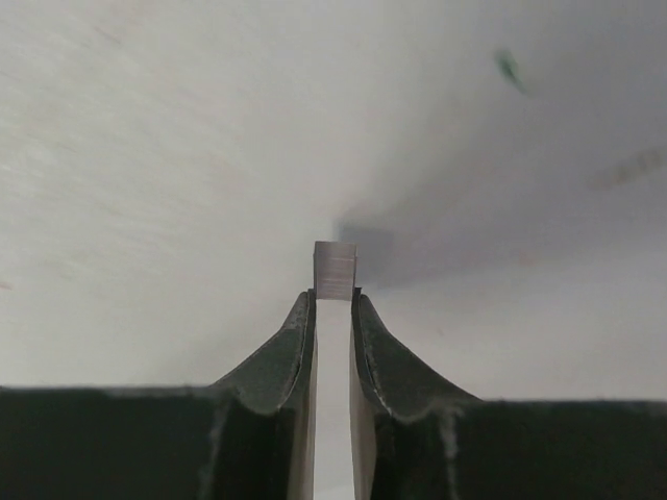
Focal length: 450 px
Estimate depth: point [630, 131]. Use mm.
The estimated depth of point [630, 131] from the camera is 115 millimeters.

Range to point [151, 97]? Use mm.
In this image, the depth of point [151, 97] is roughly 116 millimeters.

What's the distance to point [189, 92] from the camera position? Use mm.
In this image, the depth of point [189, 92] is roughly 114 millimeters.

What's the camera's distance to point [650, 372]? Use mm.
From where the picture was taken, point [650, 372] is about 181 millimeters away.

